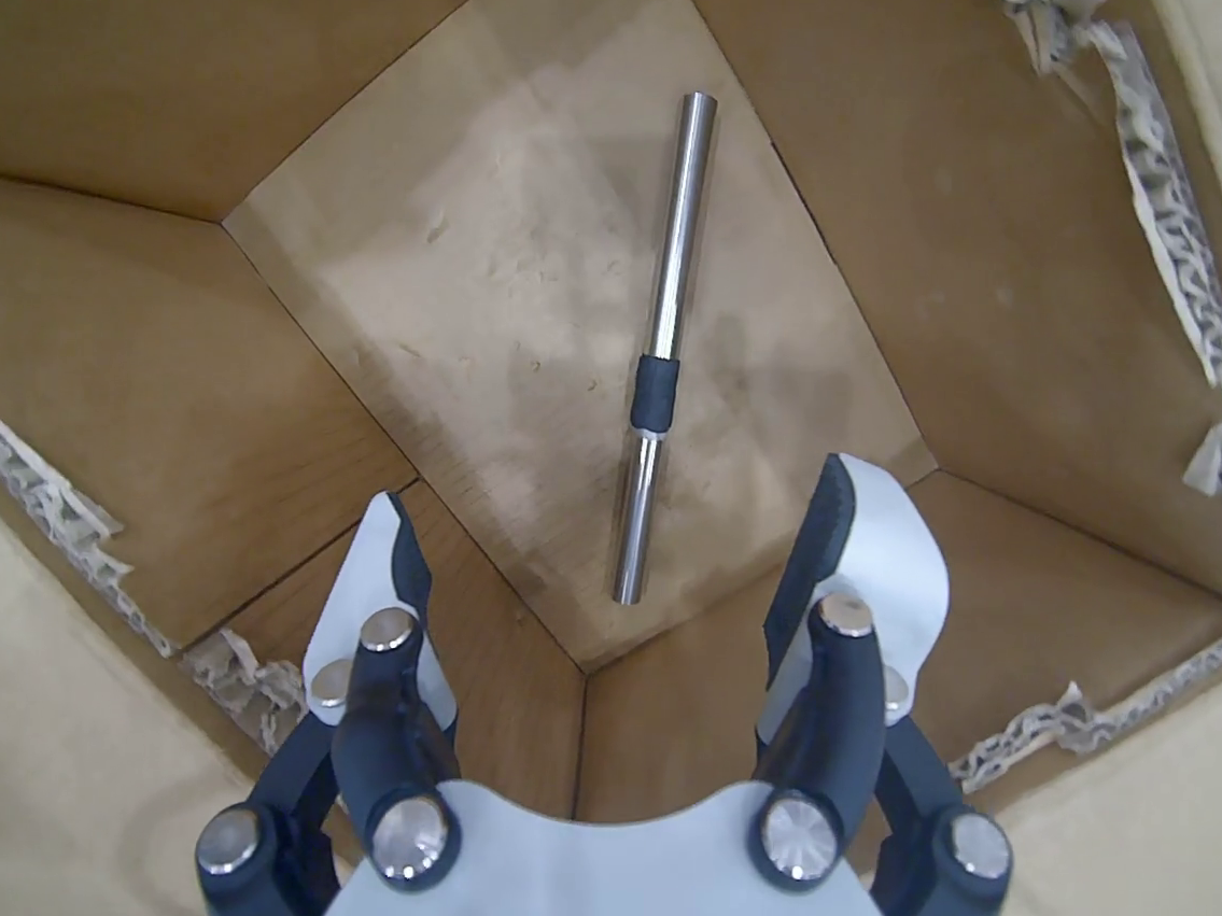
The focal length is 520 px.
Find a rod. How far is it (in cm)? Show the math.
Position in the image: (670, 321)
Opposite edges: (624, 604), (696, 93)
Size in the image = sqrt((696 - 624)**2 + (604 - 93)**2) = 516 px
True size ~ 23.4 cm
Distance = focal length * true size / size in the image = 520 * 23.4 / 516 = 23.6 cm
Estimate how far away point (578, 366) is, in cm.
24.7
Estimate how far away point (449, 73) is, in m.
0.209
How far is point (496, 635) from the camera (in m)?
0.245
